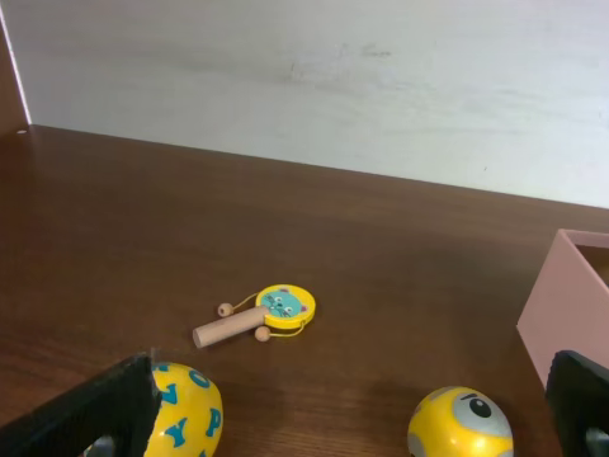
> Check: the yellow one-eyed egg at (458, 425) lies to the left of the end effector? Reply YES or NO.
NO
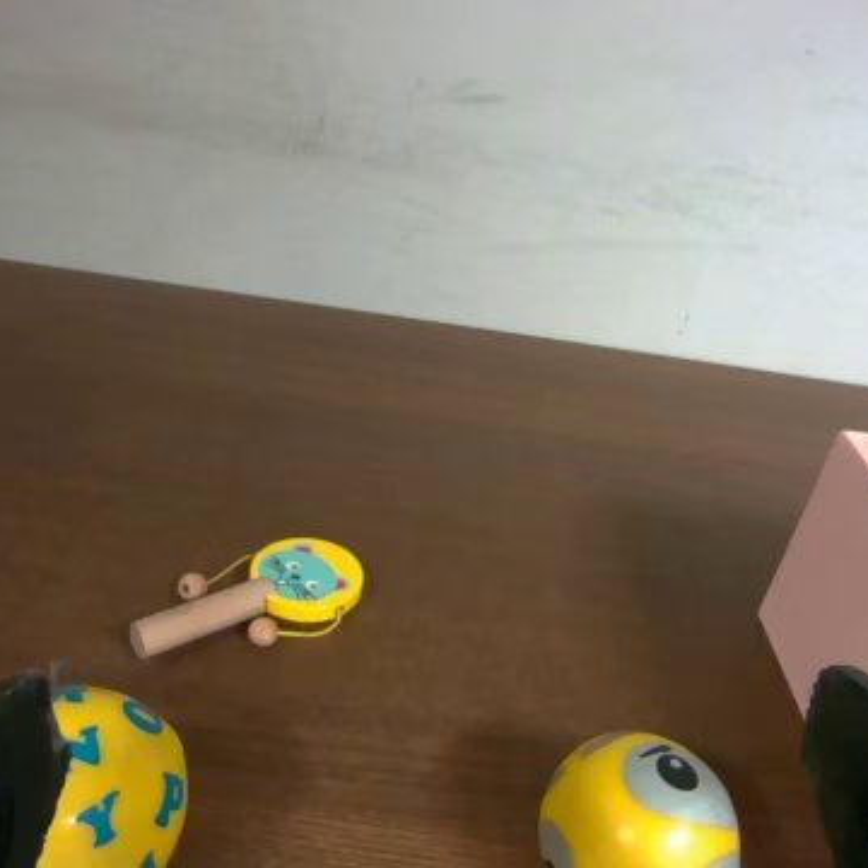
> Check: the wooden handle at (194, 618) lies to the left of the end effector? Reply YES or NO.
YES
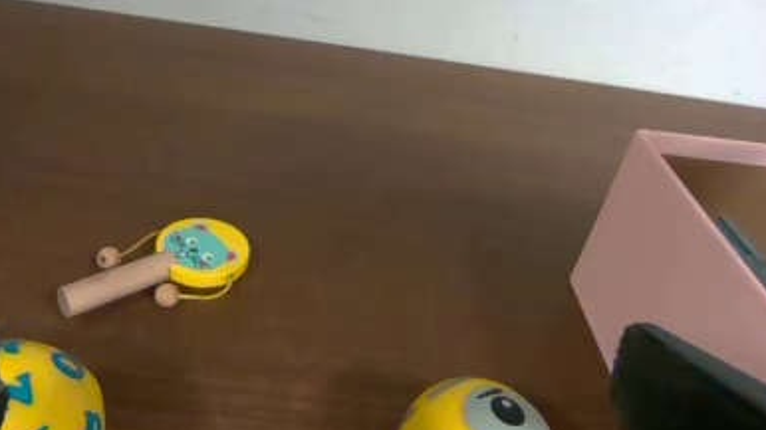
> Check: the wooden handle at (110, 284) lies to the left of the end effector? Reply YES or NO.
YES
